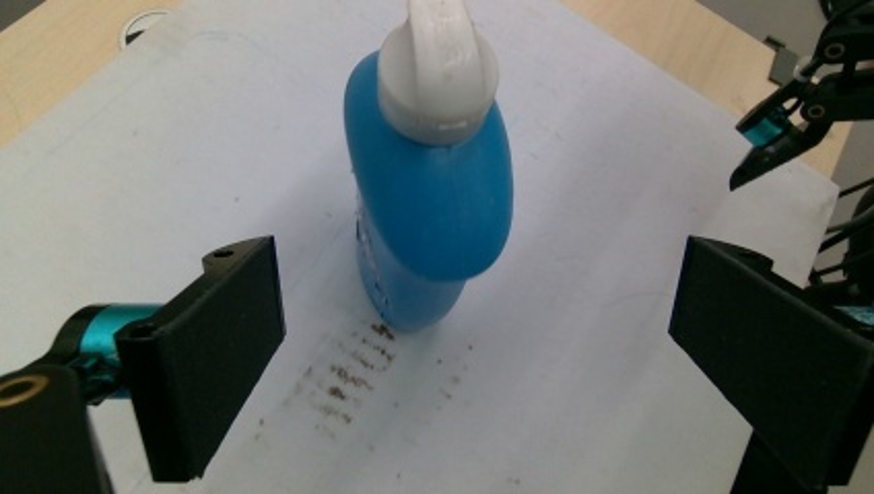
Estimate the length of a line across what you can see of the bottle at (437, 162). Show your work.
True span ≈ 4.8 cm
Endpoints: (355, 170), (509, 156)
Apparent span = √((509 - 355)² + (170 - 156)²) = 155 px
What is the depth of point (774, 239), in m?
0.34
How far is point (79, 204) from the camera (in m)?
0.28
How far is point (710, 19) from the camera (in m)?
0.42
